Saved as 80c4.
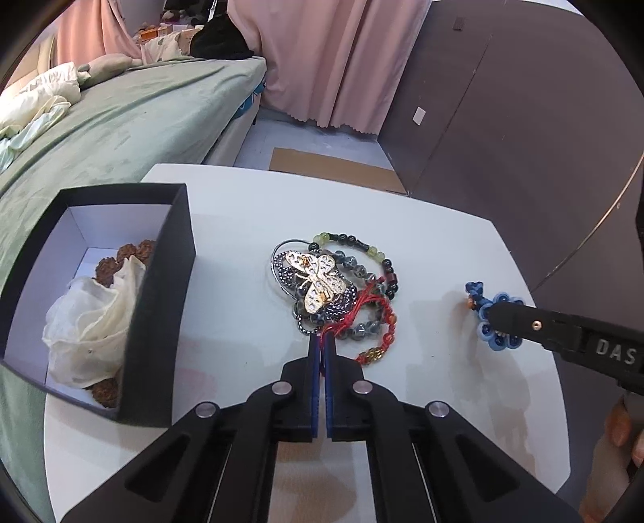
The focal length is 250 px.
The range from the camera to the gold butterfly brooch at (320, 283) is fifteen centimetres.
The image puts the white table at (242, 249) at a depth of seventeen centimetres.
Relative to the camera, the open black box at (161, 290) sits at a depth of ten centimetres.
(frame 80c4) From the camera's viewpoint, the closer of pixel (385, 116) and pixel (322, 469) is pixel (322, 469).
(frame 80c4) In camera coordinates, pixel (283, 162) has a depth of one hundred ten centimetres.
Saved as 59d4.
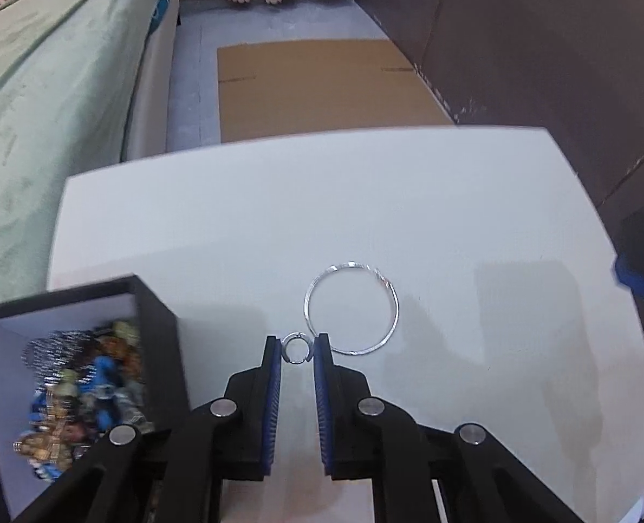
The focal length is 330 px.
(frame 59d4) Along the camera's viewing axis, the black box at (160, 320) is fourteen centimetres out.
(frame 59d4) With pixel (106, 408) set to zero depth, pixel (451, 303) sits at eight centimetres.
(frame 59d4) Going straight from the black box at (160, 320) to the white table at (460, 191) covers twenty-one centimetres.
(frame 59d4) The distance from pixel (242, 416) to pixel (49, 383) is thirteen centimetres.
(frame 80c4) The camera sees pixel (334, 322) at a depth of fifteen centimetres.
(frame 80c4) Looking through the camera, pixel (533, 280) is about forty-eight centimetres away.
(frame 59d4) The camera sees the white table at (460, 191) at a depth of twenty-three centimetres.
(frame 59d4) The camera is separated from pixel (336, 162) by twenty-three centimetres.
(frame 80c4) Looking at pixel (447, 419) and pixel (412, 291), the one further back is pixel (412, 291).
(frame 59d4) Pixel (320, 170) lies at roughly twenty-two centimetres from the camera.
